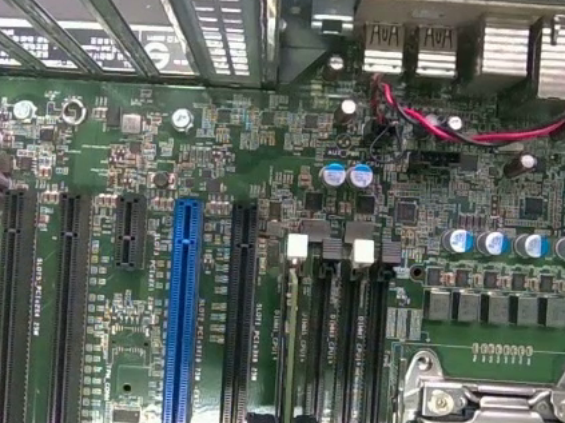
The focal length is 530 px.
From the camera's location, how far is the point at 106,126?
193 millimetres

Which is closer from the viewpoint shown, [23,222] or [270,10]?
[270,10]

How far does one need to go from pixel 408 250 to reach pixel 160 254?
91 millimetres

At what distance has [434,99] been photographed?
0.20 metres

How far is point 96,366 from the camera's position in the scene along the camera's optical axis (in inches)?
7.43

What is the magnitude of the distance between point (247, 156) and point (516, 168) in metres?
0.10

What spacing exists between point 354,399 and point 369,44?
12.5 cm

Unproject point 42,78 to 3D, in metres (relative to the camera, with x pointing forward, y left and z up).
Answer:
(0.194, 0.090, 0.050)

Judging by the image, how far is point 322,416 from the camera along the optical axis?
188mm

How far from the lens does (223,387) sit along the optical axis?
0.618 ft

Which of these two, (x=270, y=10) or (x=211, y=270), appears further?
(x=211, y=270)

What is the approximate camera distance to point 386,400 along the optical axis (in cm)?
19.0

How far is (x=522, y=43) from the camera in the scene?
170mm

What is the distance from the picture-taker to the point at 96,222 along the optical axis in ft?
0.63

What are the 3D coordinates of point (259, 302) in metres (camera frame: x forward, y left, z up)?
(0.192, 0.008, -0.033)

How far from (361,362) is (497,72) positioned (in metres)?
0.11
